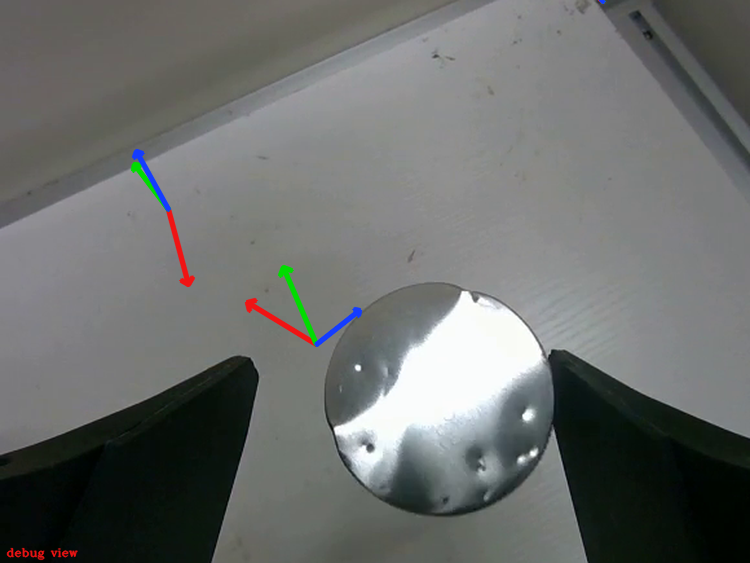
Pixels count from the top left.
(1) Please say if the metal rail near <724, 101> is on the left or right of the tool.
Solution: right
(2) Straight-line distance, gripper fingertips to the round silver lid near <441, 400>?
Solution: 1.1 in
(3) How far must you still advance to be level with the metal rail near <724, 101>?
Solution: 8.8 in
